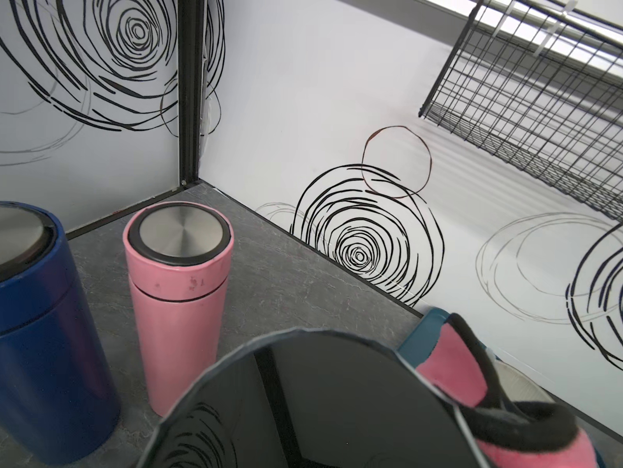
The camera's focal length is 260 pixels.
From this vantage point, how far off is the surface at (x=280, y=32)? ~44.2cm
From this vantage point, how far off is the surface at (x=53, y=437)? ~20.0cm
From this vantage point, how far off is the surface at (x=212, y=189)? ~58.5cm
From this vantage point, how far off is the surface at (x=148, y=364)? ~22.5cm
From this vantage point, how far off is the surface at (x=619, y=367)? ~42.1cm
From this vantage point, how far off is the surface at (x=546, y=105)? ~32.5cm
